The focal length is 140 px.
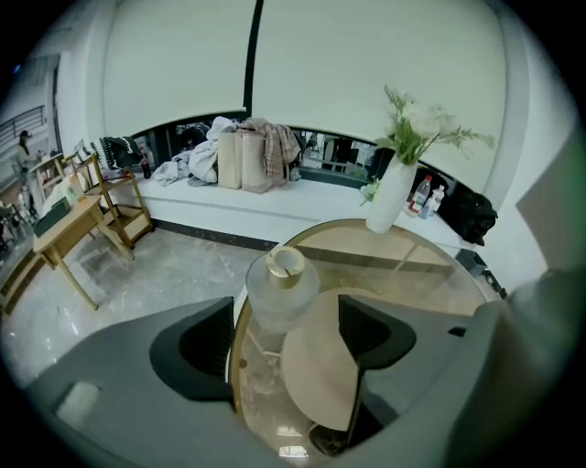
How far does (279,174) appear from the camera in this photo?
606 millimetres

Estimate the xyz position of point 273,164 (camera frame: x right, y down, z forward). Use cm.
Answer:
(-8.1, -27.2, 53.2)

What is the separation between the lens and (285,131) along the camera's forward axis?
22.22 inches

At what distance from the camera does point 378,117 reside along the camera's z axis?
19.68 inches

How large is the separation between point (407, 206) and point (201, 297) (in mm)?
1192

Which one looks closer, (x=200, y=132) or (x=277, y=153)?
(x=277, y=153)

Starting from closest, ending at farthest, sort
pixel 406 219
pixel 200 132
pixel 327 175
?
pixel 406 219 → pixel 327 175 → pixel 200 132

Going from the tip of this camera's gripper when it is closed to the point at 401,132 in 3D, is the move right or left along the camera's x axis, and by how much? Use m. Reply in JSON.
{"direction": "right", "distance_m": 0.194}

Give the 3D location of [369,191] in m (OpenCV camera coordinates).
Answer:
(0.426, -0.222, 0.699)

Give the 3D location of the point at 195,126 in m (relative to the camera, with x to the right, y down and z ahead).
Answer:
(-0.955, -1.028, 0.991)

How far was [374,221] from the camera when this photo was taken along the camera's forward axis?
1.043ft

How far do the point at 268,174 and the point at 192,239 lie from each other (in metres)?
0.76

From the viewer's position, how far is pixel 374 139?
56.9 cm

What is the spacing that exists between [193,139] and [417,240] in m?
1.82

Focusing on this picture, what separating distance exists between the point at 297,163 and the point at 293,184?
0.592 ft

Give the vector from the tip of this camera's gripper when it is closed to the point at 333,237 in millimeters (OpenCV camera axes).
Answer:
(98, -37, 243)

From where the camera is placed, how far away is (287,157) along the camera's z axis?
597 millimetres

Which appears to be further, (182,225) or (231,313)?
(182,225)

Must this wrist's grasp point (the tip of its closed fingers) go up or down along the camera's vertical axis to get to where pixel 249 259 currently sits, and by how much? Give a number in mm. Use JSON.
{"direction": "down", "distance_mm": 117}

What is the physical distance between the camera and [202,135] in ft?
3.39

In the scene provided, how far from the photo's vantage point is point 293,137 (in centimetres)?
60.7

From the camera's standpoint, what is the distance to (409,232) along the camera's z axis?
0.35m

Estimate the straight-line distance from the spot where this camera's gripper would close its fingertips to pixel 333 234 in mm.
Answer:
263

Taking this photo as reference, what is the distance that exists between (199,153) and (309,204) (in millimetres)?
575

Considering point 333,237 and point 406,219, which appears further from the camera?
point 406,219

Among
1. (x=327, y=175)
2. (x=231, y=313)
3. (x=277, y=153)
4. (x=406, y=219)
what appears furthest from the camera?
(x=327, y=175)

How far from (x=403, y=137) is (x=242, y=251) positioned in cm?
89.4
